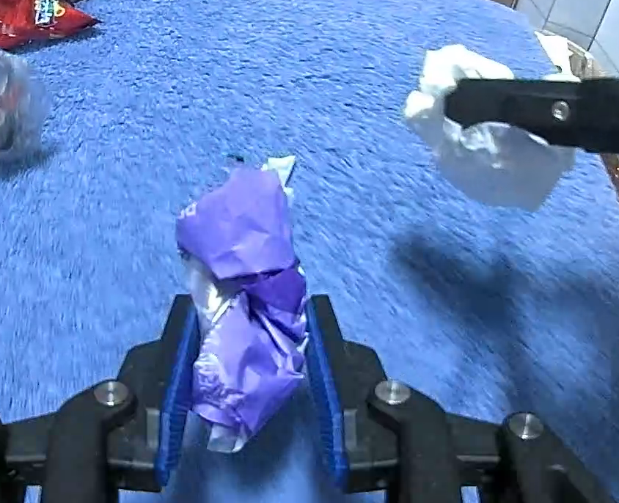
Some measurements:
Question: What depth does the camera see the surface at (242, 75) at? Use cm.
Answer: 25.6

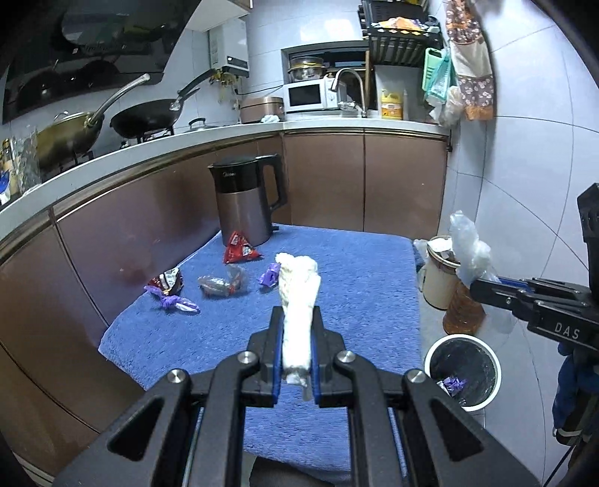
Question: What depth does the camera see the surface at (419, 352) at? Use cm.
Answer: 29.4

